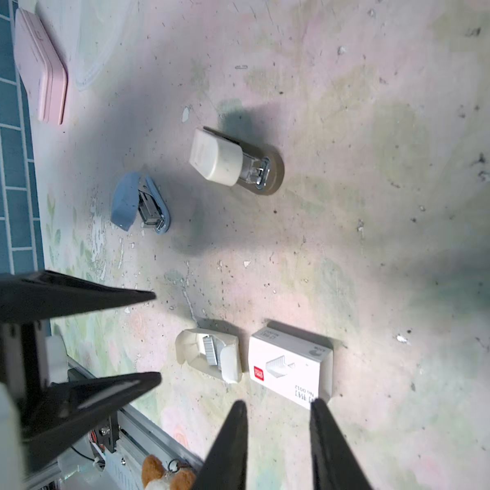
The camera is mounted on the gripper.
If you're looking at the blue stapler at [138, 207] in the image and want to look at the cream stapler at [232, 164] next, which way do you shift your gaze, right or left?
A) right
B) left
A
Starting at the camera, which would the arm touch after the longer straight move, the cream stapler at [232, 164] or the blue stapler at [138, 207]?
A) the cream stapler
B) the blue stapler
B
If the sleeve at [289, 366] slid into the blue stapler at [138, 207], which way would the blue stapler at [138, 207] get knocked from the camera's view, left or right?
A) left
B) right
A
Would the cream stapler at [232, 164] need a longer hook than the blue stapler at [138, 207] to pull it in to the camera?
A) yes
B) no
B
